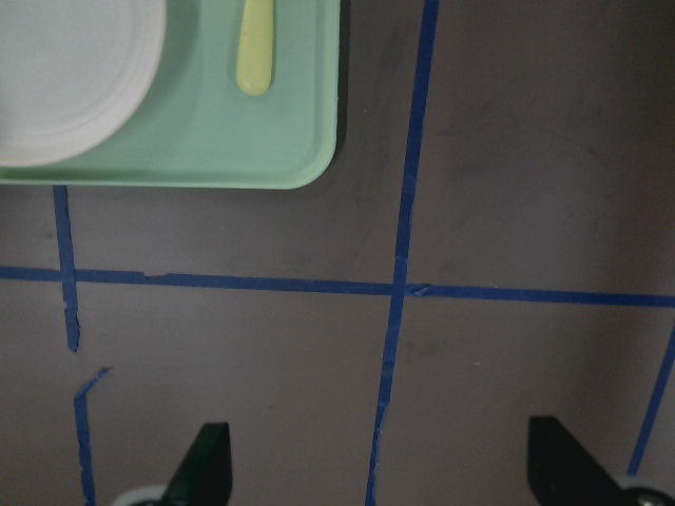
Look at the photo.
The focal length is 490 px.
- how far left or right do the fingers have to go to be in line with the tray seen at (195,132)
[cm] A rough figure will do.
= 11 to the left
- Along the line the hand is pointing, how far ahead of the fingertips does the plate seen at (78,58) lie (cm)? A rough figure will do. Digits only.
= 16
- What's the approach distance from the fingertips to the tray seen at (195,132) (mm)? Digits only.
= 178
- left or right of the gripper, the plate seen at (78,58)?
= left
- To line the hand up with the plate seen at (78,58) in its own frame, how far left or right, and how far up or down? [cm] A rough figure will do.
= 18 to the left, then 17 up
